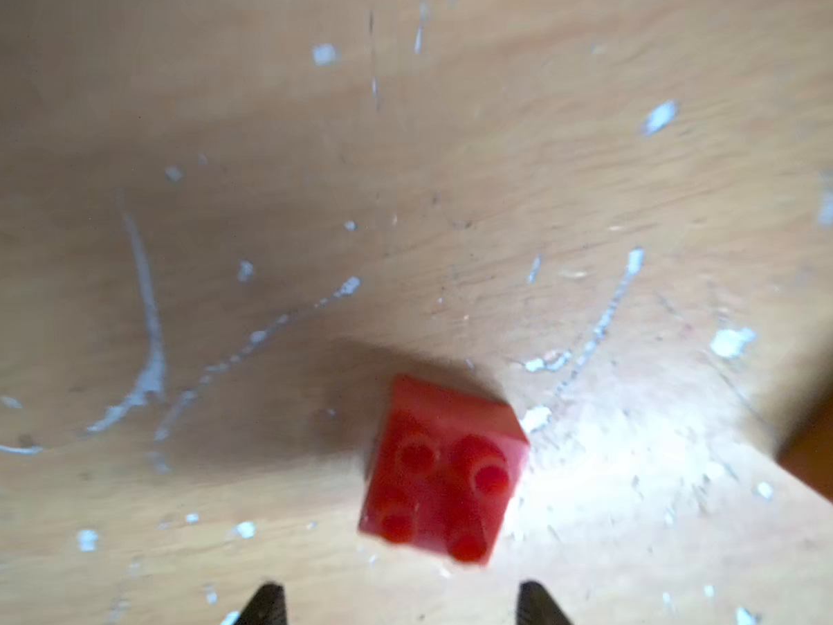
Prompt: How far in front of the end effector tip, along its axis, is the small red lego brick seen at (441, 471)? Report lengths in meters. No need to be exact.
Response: 0.02 meters

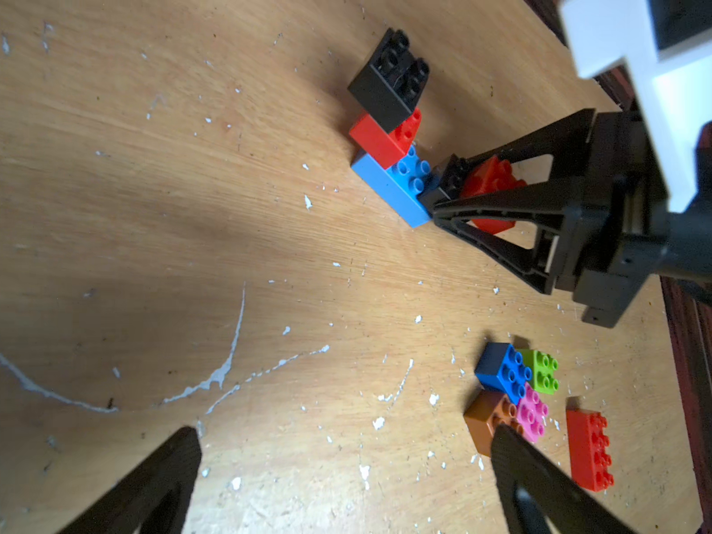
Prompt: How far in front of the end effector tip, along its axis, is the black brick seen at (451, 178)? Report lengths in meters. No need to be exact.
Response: 0.14 meters

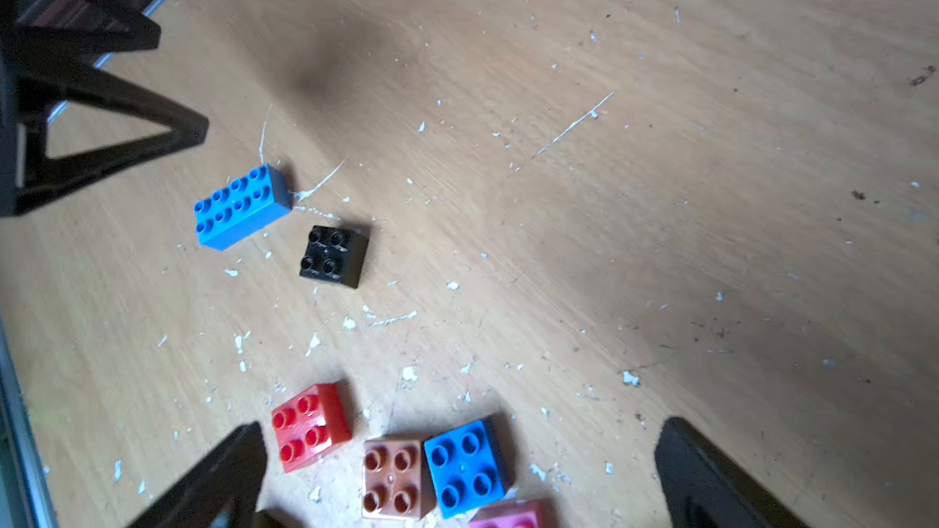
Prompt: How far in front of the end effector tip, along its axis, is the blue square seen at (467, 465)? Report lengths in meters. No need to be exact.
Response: 0.06 meters

